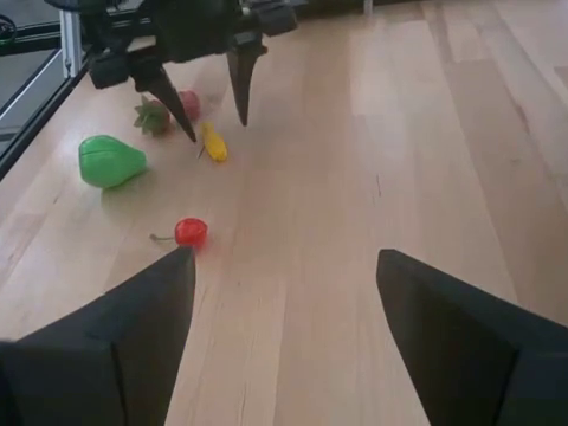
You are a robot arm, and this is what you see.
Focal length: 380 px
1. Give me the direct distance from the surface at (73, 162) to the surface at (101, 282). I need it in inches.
7.0 in.
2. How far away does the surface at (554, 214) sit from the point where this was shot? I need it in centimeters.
28.0 cm.
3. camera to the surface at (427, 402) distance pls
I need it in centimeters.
8.7 cm.
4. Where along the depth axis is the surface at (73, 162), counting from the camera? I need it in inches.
15.7 in.
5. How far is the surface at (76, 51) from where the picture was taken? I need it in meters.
0.544 m.
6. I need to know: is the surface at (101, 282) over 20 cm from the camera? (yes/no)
Yes.
